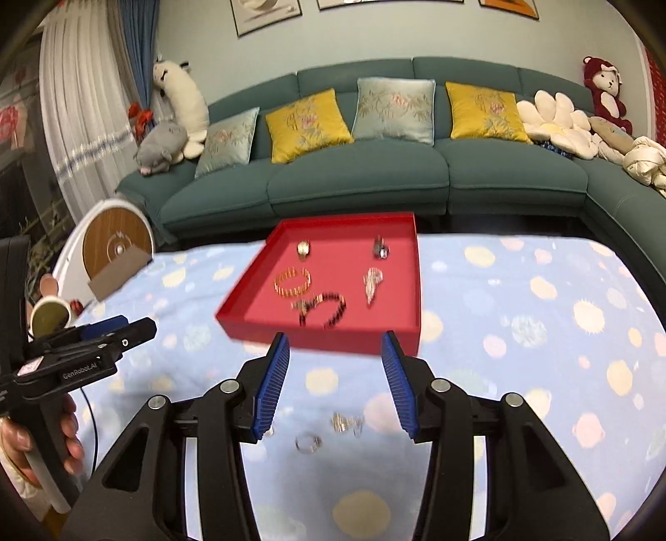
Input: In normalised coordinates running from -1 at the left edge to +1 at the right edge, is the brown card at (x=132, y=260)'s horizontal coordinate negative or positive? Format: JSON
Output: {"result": "negative"}
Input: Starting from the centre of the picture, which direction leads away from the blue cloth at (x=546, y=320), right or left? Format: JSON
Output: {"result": "left"}
